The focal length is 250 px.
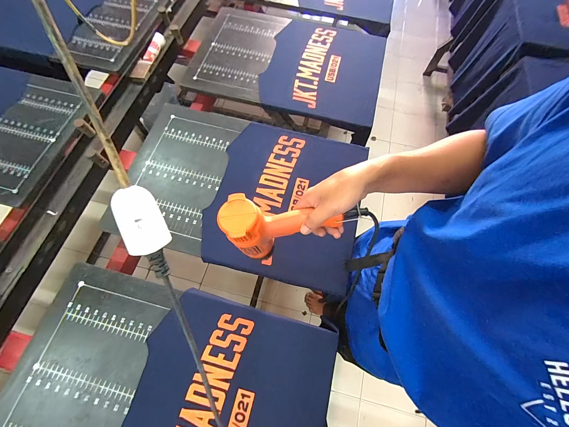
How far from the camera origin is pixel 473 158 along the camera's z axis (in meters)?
0.378

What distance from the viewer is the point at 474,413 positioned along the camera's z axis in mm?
236

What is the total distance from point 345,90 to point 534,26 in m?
0.791

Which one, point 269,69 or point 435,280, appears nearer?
point 435,280

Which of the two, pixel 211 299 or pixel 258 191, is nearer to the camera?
pixel 211 299

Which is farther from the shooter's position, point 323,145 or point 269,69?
point 269,69

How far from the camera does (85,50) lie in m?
0.834

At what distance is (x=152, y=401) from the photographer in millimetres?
472

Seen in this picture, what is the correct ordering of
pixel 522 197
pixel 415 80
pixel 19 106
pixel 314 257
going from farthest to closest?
1. pixel 415 80
2. pixel 19 106
3. pixel 314 257
4. pixel 522 197

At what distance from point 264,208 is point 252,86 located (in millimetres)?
415

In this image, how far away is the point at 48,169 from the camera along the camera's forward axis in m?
0.663

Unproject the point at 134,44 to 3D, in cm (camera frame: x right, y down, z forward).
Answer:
(-50.6, -57.3, 85.0)

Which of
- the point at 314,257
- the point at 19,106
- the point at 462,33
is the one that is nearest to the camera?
the point at 314,257

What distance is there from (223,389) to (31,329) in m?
0.426

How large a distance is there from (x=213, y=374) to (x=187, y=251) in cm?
26.1

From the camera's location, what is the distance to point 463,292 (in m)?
0.258

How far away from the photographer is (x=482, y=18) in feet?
3.823

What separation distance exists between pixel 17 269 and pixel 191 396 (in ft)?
1.566

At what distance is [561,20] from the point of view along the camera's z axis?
0.925 metres

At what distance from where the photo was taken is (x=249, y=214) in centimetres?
36.0

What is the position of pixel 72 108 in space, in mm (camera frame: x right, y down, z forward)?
(-629, -311, 743)

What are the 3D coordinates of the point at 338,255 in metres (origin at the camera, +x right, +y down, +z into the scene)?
(0.125, 0.098, 0.581)

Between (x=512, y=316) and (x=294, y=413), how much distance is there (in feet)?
1.491
